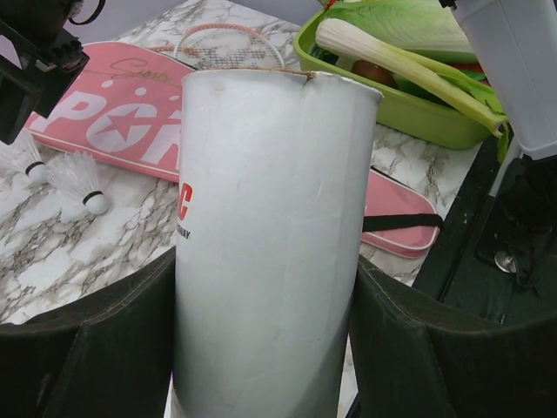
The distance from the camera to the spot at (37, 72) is 30.3 cm.
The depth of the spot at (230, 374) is 9.5 cm.
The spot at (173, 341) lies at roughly 11.5 cm from the camera.
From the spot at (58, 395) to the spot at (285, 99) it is 7.7 cm.
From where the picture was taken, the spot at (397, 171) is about 49.2 cm away.
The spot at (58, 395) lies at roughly 6.3 cm from the camera.
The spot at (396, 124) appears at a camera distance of 52.9 cm.
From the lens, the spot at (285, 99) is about 8.2 cm away.
